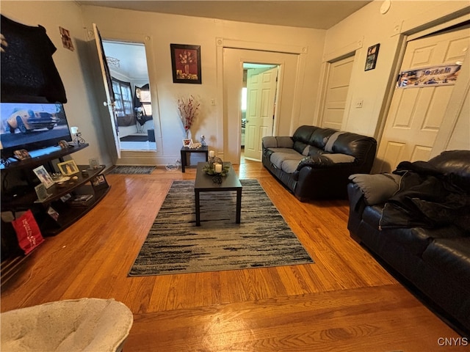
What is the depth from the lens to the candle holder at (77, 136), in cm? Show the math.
Edge pixels: (71, 126), (81, 144)
True size across the line of sight ≈ 26.2 cm
Apparent size = √((81 - 71)² + (144 - 126)²) = 21 px
Focal length ≈ 190 px
Distance = focal length × true size / apparent size = 190 × 26.2 / 21 = 237.0 cm
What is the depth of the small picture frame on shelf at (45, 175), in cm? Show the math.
Edge pixels: (37, 167), (50, 186)
True size across the line of sight ≈ 23.4 cm
Apparent size = √((50 - 37)² + (186 - 167)²) = 23 px
Distance = focal length × true size / apparent size = 190 × 23.4 / 23 = 193.3 cm
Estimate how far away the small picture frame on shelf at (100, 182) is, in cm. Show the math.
Edge pixels: (99, 174), (106, 188)
True size across the line of sight ≈ 22.3 cm
Apparent size = √((106 - 99)² + (188 - 174)²) = 16 px
Distance = focal length × true size / apparent size = 190 × 22.3 / 16 = 264.8 cm
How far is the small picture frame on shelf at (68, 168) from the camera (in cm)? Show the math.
Edge pixels: (60, 171), (76, 164)
True size across the line of sight ≈ 21.1 cm
Apparent size = √((76 - 60)² + (171 - 164)²) = 17 px
Distance = focal length × true size / apparent size = 190 × 21.1 / 17 = 235.8 cm
